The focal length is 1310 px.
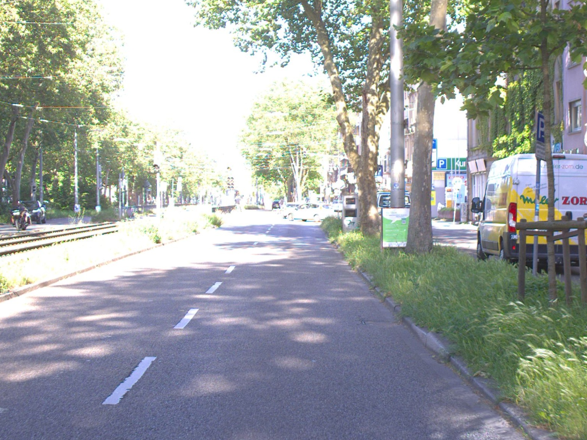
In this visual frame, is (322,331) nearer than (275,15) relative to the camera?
Yes

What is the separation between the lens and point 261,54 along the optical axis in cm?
4865

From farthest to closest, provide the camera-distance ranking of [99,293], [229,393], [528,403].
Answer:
[99,293]
[229,393]
[528,403]

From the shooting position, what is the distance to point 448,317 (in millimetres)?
13832

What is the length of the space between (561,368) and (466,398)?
1.32 m

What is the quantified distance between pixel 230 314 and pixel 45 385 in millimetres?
6838

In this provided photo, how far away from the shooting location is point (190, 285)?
74.9 feet

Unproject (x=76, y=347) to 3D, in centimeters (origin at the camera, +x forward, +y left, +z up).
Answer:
(1326, 219, -128)

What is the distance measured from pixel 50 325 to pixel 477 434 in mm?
8101

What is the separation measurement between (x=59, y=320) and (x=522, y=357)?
7890 millimetres

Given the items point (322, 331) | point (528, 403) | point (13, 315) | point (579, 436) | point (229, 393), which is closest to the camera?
point (579, 436)

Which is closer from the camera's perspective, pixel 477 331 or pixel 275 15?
pixel 477 331

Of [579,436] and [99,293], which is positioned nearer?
[579,436]

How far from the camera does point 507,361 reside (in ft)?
35.6

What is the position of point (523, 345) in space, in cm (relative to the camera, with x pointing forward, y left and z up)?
(988, -173, -94)

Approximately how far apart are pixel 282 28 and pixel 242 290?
20.8m

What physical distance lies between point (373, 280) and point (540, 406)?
16.2 meters

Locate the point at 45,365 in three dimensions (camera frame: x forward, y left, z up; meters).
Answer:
(11.85, 2.24, -1.31)

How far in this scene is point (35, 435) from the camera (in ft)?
27.2

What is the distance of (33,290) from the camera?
20523 millimetres

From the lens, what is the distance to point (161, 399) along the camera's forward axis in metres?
9.88

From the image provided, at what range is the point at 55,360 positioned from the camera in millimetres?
12075

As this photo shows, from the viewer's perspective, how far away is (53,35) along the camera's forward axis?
2794 inches
